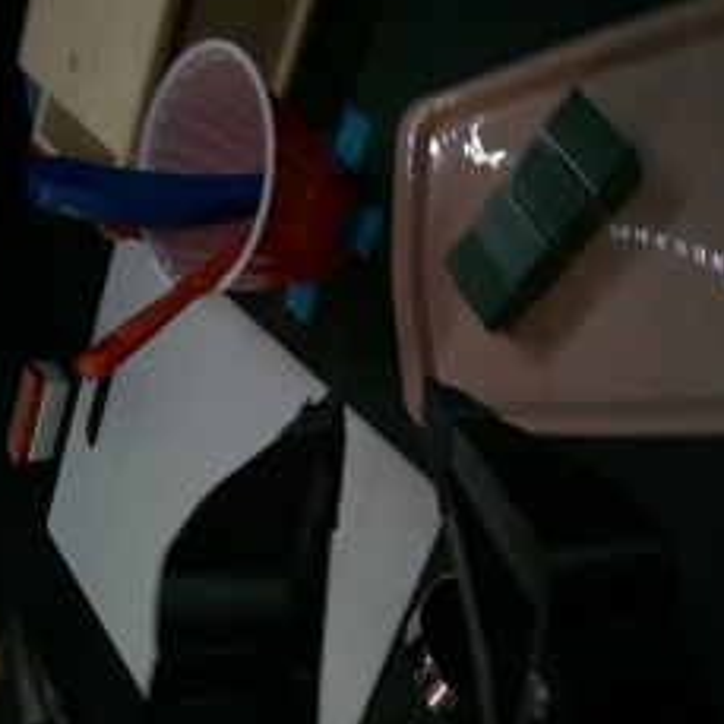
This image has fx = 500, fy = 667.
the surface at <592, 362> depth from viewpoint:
9.7 in
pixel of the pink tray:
<665, 343>
